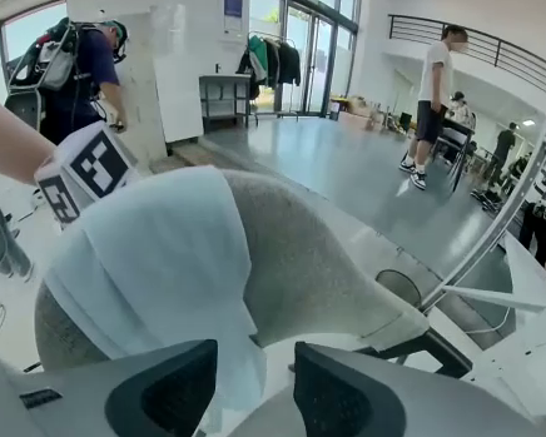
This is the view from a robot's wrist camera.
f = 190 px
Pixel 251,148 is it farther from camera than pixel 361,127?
no
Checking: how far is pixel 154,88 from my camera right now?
around 170.0 cm
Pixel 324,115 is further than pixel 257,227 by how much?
around 449.4 cm
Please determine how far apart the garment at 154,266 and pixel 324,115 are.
around 547.2 cm
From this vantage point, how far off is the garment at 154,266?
around 11.2 cm
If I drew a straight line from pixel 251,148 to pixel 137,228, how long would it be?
around 197.2 cm
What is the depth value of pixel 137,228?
around 10.2 cm
